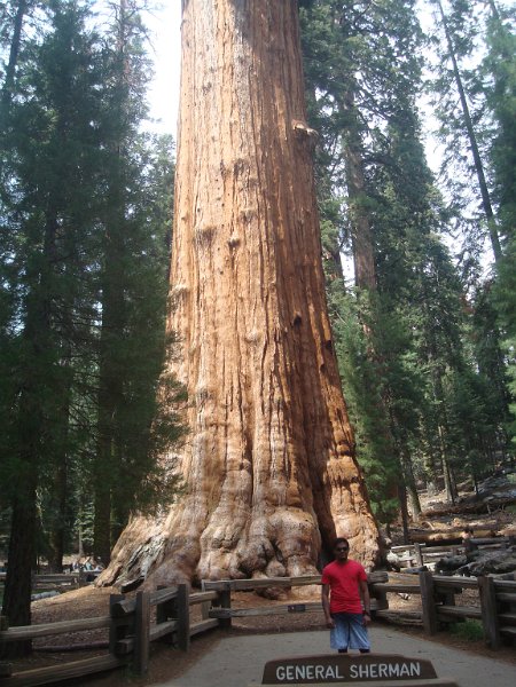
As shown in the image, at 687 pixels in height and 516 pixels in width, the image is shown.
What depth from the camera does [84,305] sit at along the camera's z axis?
24.2 ft

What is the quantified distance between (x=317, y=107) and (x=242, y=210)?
11946 mm

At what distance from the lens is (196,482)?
1006cm

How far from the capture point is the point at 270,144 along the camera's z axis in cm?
1211

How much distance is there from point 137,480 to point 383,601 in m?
4.06

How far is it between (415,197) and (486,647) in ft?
70.3

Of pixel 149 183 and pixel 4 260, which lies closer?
pixel 4 260

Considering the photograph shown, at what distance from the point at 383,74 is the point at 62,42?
18330 mm

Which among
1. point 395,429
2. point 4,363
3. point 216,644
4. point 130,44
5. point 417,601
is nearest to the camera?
point 4,363

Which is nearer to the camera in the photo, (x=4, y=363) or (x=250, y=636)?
(x=4, y=363)

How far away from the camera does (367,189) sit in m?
25.5

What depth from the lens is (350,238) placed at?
2462 centimetres

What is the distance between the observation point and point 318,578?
845 cm

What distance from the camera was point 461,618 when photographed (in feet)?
24.5

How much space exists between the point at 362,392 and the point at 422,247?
40.5 feet

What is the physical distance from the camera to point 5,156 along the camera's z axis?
745cm

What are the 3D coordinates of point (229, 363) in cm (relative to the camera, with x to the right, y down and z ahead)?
(-47, 34, 1069)

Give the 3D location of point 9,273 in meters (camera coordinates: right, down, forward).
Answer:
(-2.59, -0.74, 6.60)

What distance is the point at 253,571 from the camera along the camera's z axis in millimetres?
9008

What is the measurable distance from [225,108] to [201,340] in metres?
4.62

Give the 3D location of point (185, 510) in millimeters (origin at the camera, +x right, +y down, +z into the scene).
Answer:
(-1142, 2616, 9922)

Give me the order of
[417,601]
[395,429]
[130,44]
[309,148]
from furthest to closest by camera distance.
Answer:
[130,44] → [395,429] → [309,148] → [417,601]

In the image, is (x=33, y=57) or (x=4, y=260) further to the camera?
(x=33, y=57)
